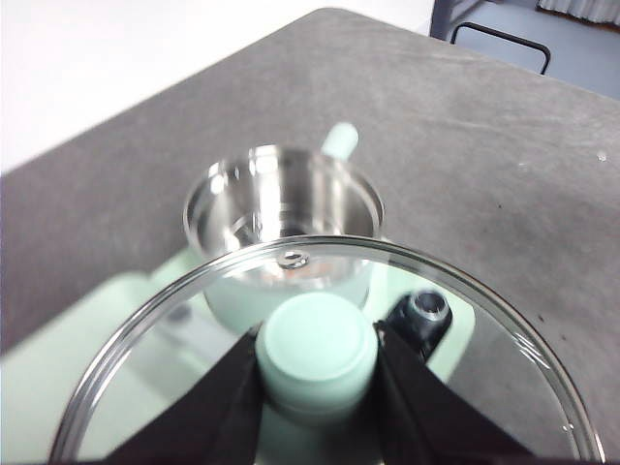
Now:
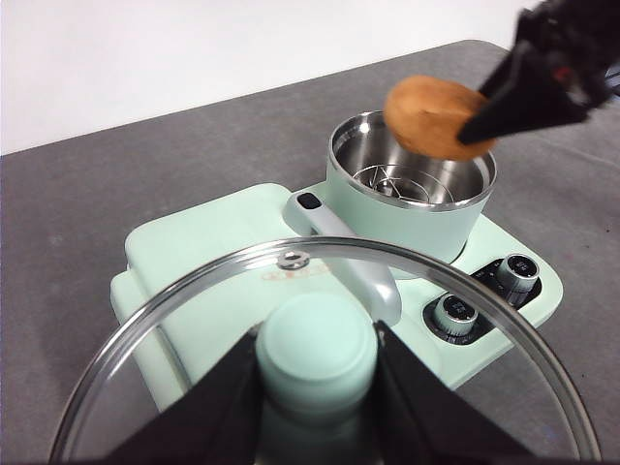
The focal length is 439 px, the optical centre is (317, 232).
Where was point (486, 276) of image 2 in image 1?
[398, 318]
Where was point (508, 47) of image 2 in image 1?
[360, 10]
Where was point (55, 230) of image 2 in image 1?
out of view
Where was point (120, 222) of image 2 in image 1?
out of view
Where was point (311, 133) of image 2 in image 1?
[170, 166]
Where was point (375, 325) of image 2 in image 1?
on the gripper
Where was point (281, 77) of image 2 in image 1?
[118, 102]
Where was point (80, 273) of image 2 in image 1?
out of view
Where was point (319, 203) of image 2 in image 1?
[186, 313]
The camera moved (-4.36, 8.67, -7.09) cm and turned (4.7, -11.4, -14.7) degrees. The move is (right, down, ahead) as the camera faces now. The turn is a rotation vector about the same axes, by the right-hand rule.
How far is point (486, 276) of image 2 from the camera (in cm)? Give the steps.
In image 1: (398, 318)
Lens distortion: small
With the camera's turn undone = (398, 318) rotated by (-4.7, 11.4, 14.7) degrees = (463, 393)
Parallax in y = 393 − 276 = 117 px
Pixels from centre = 393 − 232 = 161 px
Depth = (focal length × move down − pixels from centre × move ahead) ÷ parallax = (439 × 8.67 − 161 × (-7.09)) ÷ 117 = (3806.13 − (-1141.49)) ÷ 117 = 4947.62 ÷ 117 = 42.3 cm
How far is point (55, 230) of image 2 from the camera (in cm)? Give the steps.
In image 1: out of view, so can't triangulate
Depth by eye ≈ 49.9 cm
